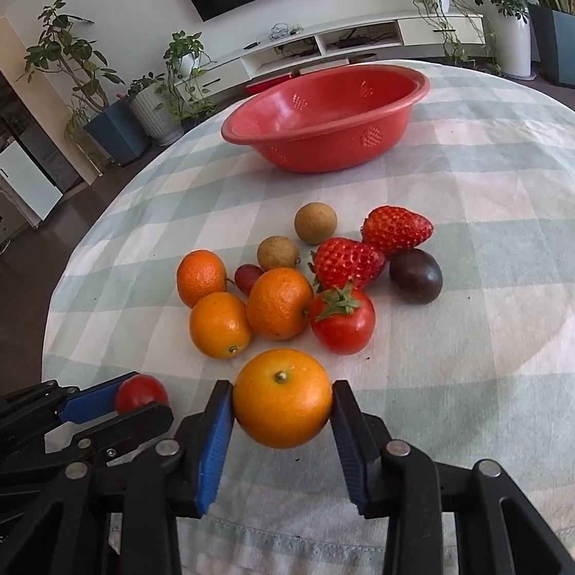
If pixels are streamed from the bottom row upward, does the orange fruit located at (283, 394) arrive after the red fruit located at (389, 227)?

no

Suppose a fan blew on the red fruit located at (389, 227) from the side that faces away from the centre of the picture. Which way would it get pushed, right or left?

left

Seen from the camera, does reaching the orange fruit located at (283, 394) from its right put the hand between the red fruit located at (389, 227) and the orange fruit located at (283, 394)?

yes

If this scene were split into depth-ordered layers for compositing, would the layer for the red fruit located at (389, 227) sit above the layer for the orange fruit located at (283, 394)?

no

